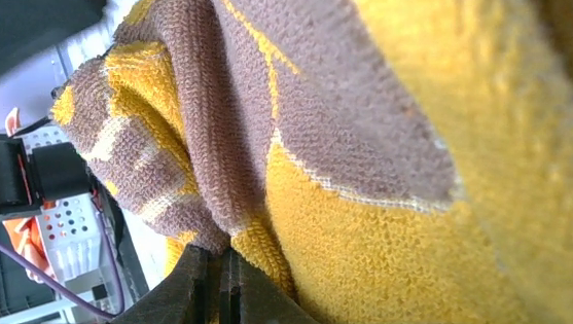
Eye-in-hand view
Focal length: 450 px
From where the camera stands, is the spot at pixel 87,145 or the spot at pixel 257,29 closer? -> The spot at pixel 257,29.
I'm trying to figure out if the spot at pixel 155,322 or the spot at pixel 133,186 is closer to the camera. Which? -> The spot at pixel 155,322.
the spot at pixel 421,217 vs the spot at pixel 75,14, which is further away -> The spot at pixel 75,14.
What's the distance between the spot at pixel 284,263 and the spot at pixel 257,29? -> 5.7 cm.
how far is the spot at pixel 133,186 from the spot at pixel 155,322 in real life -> 5.5 cm.
